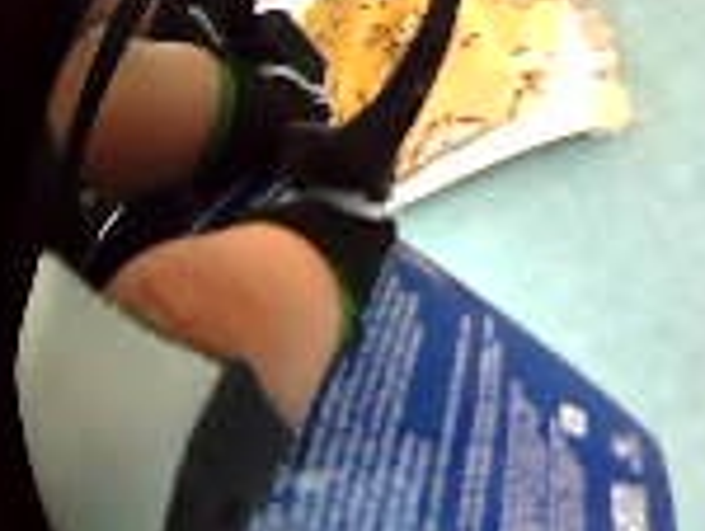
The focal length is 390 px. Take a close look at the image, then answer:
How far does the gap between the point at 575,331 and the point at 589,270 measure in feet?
0.104

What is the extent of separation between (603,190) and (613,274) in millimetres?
39

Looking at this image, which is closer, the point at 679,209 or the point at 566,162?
the point at 679,209

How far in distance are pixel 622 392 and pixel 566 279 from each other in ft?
0.202

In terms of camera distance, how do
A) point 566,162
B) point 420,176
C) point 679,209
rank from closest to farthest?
point 679,209
point 566,162
point 420,176

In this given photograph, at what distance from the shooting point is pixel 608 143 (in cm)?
13.4

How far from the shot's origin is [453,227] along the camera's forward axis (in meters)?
0.216

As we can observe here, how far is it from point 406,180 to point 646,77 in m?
0.139

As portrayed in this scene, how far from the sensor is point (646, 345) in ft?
0.418

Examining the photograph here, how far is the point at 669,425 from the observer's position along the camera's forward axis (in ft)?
0.396

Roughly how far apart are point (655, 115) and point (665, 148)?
0.016m

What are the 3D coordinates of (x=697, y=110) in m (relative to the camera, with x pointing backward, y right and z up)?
(-0.099, 0.122, 0.067)

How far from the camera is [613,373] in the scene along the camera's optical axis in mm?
143

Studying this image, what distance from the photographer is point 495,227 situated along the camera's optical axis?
19.0 cm

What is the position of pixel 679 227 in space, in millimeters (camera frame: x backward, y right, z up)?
(-110, 123, 17)

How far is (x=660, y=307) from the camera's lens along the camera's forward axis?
0.395 feet

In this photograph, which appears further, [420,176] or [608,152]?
[420,176]

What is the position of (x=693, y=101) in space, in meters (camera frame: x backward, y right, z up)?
(-0.100, 0.121, 0.072)

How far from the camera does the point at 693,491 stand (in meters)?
0.112

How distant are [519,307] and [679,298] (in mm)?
84

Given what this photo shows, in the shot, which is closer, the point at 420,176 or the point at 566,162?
the point at 566,162

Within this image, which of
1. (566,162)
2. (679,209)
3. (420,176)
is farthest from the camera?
(420,176)

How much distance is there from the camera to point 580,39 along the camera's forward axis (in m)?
0.129
